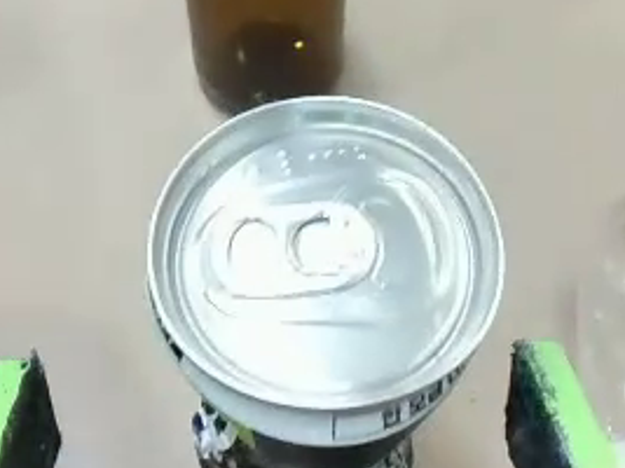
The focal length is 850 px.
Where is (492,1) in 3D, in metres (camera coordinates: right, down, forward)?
(0.074, -0.093, 0.331)

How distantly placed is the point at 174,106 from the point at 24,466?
0.200m

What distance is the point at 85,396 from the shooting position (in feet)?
0.823

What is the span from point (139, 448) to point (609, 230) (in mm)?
170

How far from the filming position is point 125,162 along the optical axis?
29.1cm

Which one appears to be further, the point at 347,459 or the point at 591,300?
the point at 591,300

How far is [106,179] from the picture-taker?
11.35 inches

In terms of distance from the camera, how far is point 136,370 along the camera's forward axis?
0.255 meters

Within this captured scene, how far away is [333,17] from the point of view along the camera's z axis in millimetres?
265

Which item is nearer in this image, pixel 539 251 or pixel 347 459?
pixel 347 459

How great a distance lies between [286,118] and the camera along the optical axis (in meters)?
0.140

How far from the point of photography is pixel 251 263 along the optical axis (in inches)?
5.06

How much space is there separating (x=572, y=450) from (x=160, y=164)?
0.681 feet

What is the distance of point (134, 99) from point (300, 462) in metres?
0.204

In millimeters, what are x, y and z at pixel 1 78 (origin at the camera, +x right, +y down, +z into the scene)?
(-120, -59, 309)

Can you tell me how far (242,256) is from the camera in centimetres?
12.9

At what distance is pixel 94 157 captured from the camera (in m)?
0.293

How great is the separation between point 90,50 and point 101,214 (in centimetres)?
7.5

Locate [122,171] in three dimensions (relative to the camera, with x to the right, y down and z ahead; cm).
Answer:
(-6.6, -2.1, 29.0)

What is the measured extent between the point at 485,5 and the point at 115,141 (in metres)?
0.156
